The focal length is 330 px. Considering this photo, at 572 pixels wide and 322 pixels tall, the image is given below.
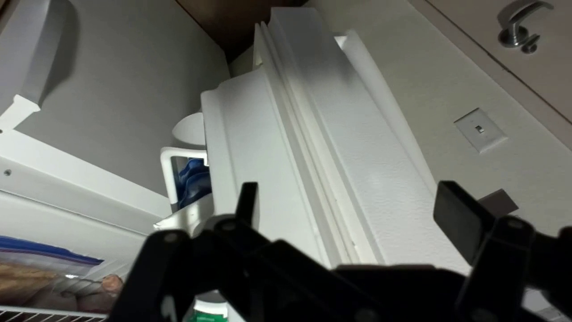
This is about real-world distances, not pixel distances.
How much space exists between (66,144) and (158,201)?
0.218 metres

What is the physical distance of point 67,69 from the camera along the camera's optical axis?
26.07 inches

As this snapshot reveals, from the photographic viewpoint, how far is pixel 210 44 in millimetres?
1574

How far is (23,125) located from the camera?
51.4cm

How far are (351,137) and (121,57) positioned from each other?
762 mm

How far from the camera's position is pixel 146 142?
0.757 meters

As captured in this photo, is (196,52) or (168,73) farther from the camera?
(196,52)

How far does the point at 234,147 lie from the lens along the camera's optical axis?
1.181 feet

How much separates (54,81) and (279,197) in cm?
56.2

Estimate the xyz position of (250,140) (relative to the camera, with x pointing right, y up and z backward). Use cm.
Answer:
(-4.1, 2.3, -35.8)

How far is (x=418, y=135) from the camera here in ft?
3.235

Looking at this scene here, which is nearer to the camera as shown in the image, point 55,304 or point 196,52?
point 55,304

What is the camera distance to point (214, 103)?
0.413 meters

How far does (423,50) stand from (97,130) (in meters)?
1.013

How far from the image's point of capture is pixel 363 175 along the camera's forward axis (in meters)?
0.298

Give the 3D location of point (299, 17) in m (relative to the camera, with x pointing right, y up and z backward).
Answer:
(0.015, 0.193, -0.440)

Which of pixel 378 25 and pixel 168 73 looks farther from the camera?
pixel 378 25

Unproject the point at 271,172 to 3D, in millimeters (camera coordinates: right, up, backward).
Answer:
(-17, -11, -327)

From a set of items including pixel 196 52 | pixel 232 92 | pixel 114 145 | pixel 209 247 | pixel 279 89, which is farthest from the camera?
pixel 196 52

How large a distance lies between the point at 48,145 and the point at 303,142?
456 mm

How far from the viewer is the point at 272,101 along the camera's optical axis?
0.374m

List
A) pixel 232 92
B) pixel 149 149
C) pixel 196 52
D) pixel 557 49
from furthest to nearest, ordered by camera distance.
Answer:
pixel 196 52, pixel 557 49, pixel 149 149, pixel 232 92

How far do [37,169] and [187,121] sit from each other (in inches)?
13.84
